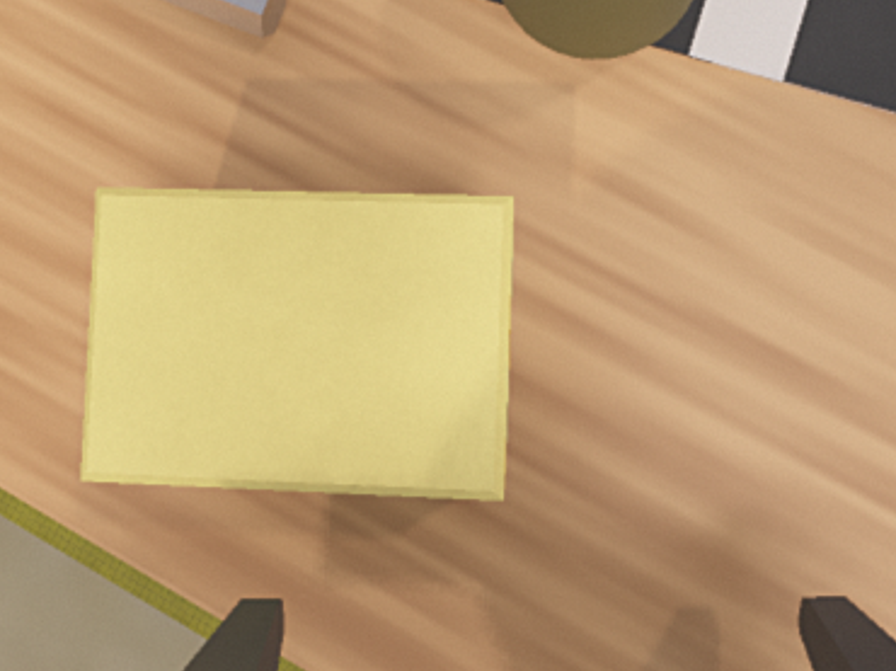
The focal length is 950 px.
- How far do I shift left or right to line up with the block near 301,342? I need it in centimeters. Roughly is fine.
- 3 cm left.
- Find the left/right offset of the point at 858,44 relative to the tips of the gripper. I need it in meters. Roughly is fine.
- It comes to 0.05 m right.
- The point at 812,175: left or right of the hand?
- From what I can see, right.
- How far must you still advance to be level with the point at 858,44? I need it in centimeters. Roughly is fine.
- The point at 858,44: 6 cm.
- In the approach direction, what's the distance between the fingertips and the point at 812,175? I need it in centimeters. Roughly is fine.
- 5 cm along the approach axis.
